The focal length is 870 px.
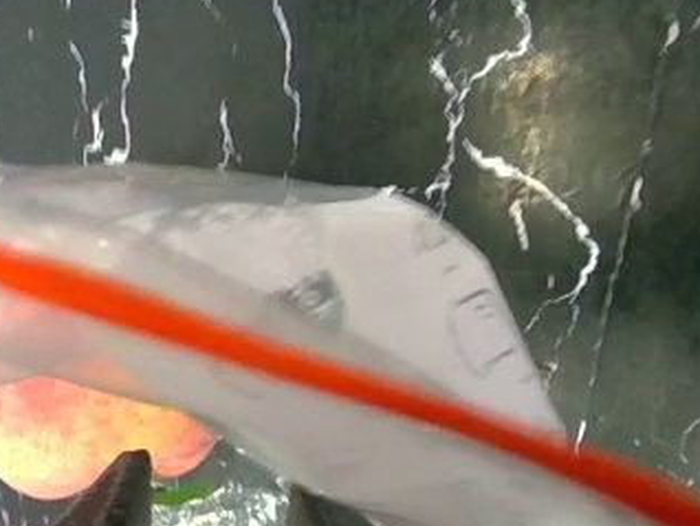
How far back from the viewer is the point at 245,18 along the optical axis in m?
0.223

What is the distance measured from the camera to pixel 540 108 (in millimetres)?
191

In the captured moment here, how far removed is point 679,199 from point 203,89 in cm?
12.0

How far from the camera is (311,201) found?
0.221m

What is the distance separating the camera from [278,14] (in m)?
0.218

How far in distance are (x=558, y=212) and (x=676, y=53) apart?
0.121 feet

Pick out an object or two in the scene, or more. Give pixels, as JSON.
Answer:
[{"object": "strip", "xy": [172, 324]}]

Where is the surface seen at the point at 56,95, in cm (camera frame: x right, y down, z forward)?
(-9.0, -5.2, 26.3)

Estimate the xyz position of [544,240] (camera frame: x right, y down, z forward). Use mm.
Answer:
(41, -4, 197)

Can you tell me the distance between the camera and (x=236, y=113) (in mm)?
230

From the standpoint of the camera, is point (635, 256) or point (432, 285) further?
point (432, 285)

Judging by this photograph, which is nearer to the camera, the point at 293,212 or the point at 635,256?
the point at 635,256

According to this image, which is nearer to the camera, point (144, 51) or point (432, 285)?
point (432, 285)

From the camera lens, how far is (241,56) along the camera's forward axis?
0.741 feet

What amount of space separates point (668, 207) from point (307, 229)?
3.22 inches

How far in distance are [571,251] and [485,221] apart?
0.065 ft

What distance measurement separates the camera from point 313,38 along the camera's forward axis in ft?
0.704

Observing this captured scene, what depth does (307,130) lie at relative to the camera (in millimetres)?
221
